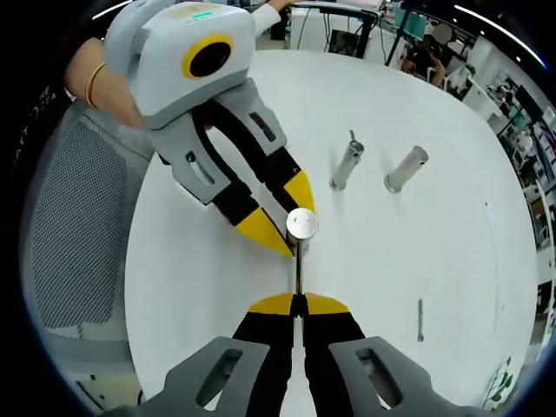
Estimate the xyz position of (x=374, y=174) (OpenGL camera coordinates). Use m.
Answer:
(0.102, 0.045, -0.201)

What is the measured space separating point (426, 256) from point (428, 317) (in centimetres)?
7.3

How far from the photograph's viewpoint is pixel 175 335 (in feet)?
0.401

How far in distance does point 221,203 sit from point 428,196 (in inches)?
9.62

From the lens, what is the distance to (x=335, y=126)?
0.229 meters

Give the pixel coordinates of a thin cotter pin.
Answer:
(297, 270)

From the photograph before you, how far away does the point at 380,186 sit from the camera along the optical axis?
0.195 meters

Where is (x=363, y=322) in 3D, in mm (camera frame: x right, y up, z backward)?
(69, -104, -138)

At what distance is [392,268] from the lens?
0.522ft

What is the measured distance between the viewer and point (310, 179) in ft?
0.632

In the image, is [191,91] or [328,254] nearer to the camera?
[191,91]

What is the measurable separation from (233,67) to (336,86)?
0.907 ft

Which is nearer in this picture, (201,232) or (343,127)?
(201,232)

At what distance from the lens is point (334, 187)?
19.0 centimetres

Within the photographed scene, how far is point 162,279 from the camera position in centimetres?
14.3

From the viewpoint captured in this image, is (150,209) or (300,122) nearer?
(150,209)

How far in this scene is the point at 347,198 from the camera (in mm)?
186

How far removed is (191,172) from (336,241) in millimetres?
135
